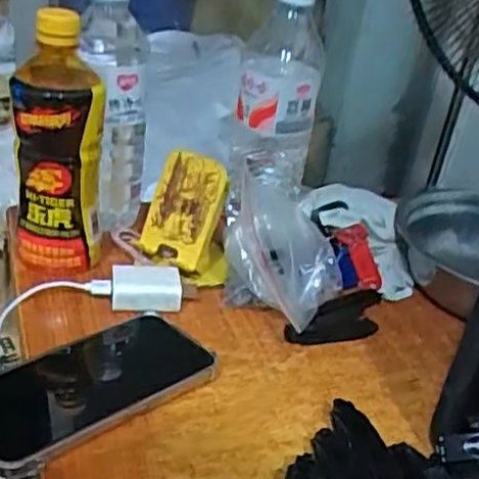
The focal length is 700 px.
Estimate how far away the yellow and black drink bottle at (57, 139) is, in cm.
54.7
